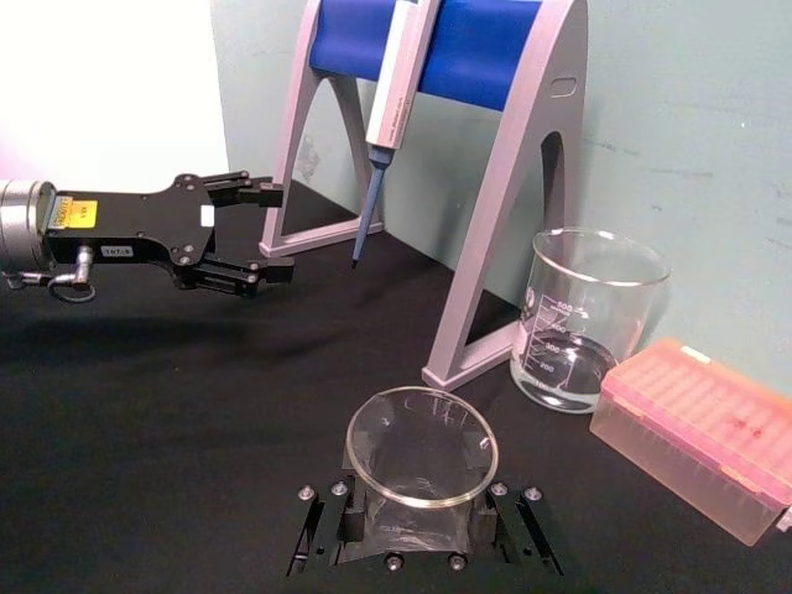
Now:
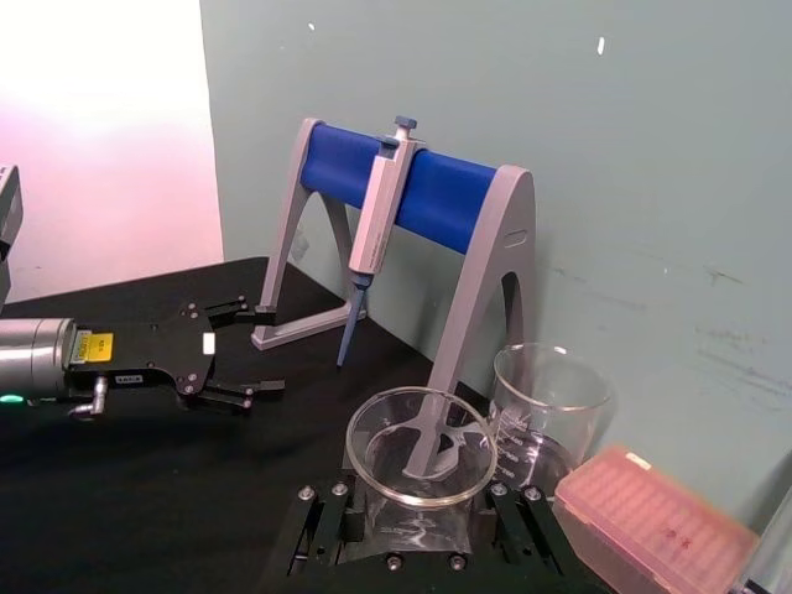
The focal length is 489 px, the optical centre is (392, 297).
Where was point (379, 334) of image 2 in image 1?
[395, 246]
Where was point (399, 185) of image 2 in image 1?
[423, 38]
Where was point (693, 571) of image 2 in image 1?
[768, 458]
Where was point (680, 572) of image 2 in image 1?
[752, 460]
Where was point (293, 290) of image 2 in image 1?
[302, 204]
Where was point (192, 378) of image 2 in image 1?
[188, 249]
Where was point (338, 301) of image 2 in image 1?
[351, 215]
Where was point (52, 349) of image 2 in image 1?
[25, 209]
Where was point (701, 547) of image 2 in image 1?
[775, 436]
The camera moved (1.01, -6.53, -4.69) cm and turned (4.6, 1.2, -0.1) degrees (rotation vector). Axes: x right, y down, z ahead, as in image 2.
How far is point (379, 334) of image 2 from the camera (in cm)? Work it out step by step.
Same point in image 1: (395, 246)
Lens distortion: small
Without the rotation = (395, 246) rotated by (-4.6, -1.2, 0.1) degrees = (385, 285)
Parallax in y = 285 - 334 = -49 px
Pixels from centre = 285 - 297 = -12 px
Depth = (focal length × move down - pixels from centre × move ahead) / parallax = (489 × (-6.53) - (-12) × (-4.69)) / (-49) = (-3193.17 - 56.28) / (-49) = -3249.45 / (-49) = 66.3 cm
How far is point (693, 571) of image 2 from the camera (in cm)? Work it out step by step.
Same point in image 1: (768, 458)
Lens distortion: small
Without the rotation = (768, 458) rotated by (-4.6, -1.2, 0.1) degrees = (763, 500)
Parallax in y = 500 - 571 = -71 px
Pixels from centre = 500 - 297 = 203 px
Depth = (focal length × move down - pixels from centre × move ahead) / parallax = (489 × (-6.53) - 203 × (-4.69)) / (-71) = (-3193.17 - (-952.07)) / (-71) = -2241.1 / (-71) = 31.6 cm
